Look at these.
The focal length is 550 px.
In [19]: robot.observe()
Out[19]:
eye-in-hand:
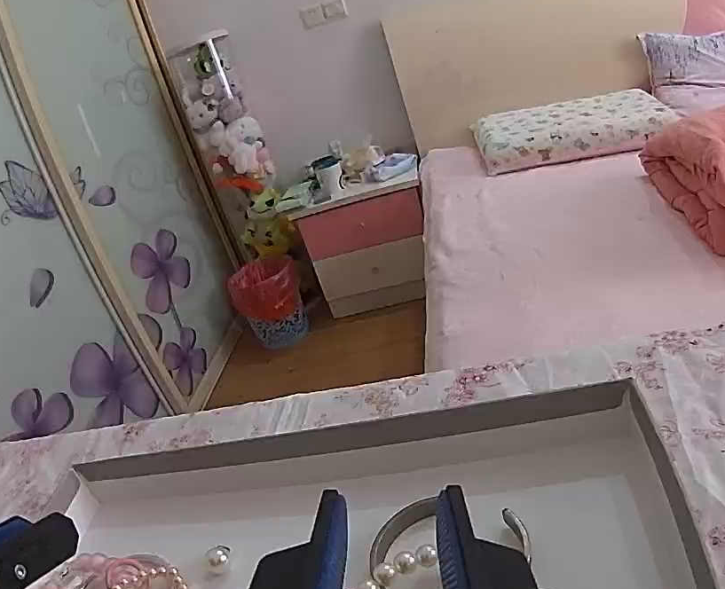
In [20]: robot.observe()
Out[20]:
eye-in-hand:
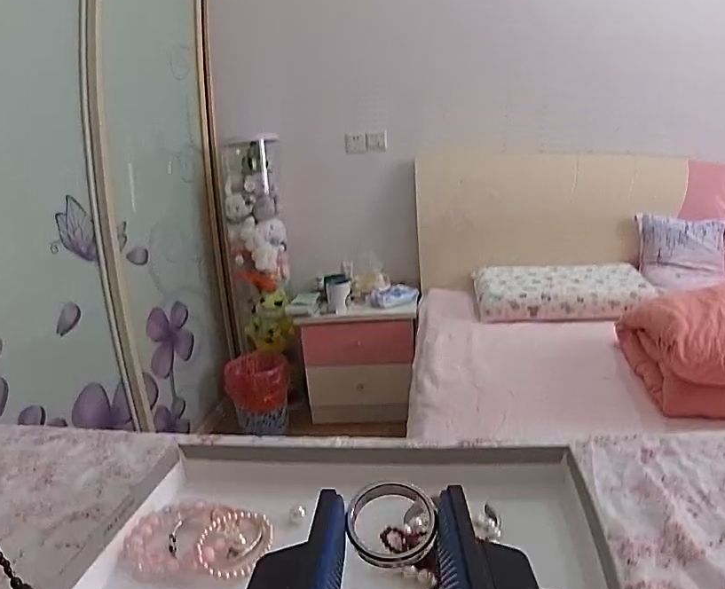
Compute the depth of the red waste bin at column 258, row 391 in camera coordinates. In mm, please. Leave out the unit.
2047
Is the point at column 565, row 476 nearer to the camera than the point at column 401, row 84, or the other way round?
point at column 565, row 476
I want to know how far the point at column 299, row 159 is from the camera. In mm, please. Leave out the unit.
2326
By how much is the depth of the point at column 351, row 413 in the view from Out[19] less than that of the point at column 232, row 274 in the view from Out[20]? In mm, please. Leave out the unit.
2040
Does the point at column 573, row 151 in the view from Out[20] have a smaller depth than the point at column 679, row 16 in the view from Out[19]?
No.
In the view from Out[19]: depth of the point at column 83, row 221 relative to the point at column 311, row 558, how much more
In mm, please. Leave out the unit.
1352
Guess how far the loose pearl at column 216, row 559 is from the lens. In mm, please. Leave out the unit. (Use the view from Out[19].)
233
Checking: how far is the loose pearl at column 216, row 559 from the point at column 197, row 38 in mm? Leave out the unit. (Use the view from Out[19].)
2188
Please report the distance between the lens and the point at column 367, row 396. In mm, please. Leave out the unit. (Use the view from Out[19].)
332
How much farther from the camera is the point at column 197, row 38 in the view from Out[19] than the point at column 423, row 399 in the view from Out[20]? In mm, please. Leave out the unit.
667
